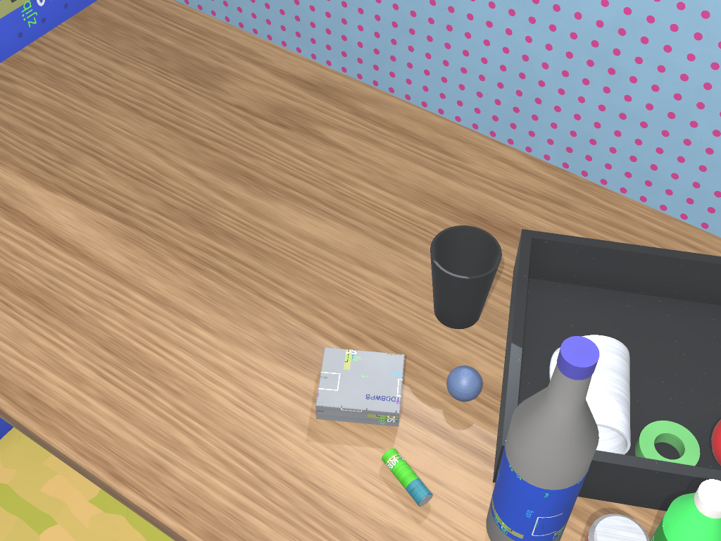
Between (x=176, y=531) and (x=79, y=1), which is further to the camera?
(x=79, y=1)

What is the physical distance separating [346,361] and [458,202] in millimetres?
319

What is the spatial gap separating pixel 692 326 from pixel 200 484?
0.601 meters

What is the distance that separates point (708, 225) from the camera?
4.364 ft

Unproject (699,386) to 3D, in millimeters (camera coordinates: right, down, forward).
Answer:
(384, 131, 1067)

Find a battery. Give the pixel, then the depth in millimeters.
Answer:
(407,477), 970 millimeters

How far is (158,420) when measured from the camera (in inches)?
40.61

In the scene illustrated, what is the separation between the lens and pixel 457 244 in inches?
43.24

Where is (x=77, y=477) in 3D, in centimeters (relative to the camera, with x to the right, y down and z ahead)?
(-54.2, 39.8, 180.7)

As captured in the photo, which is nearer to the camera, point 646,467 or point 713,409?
point 646,467

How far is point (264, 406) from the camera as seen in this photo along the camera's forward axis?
1.045 m

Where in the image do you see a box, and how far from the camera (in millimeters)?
[360, 387], 1029 millimeters

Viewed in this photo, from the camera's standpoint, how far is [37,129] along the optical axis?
1.343 m

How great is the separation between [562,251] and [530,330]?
4.02 inches

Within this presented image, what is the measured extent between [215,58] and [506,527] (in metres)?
0.882

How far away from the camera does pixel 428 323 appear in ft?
3.689

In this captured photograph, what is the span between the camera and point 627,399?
98.8 centimetres

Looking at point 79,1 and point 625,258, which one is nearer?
point 625,258

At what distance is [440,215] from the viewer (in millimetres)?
1242
